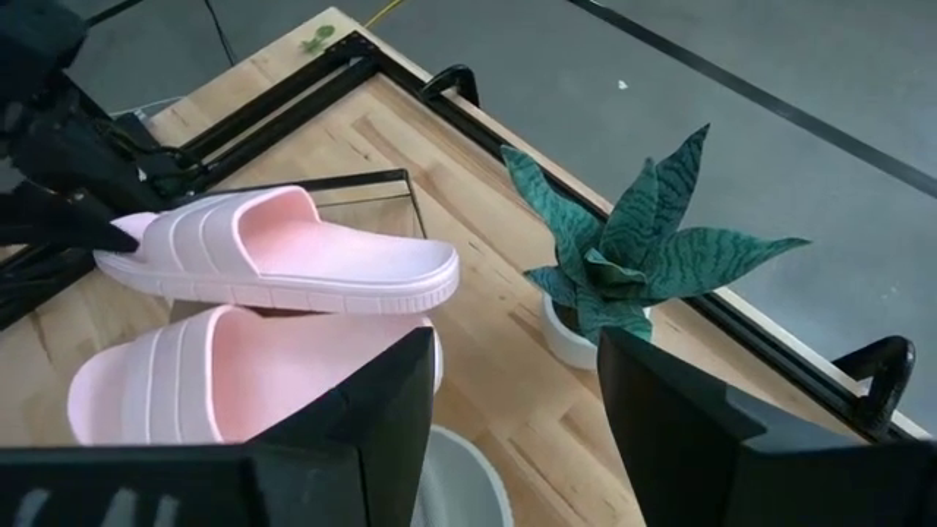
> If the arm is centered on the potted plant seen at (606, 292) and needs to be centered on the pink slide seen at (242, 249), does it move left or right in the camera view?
left
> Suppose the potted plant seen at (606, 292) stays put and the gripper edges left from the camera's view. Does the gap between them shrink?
no
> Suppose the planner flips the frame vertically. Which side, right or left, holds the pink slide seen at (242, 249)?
left
